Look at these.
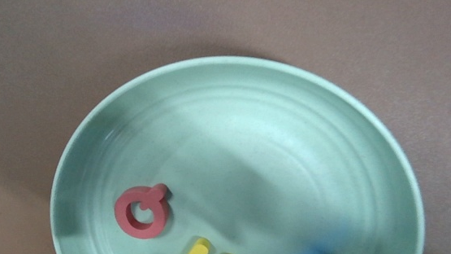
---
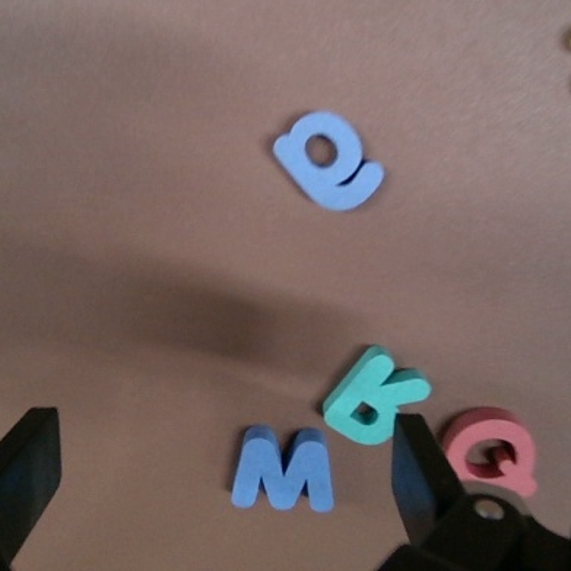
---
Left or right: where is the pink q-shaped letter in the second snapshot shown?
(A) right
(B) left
A
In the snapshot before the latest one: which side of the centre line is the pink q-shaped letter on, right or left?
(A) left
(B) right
A
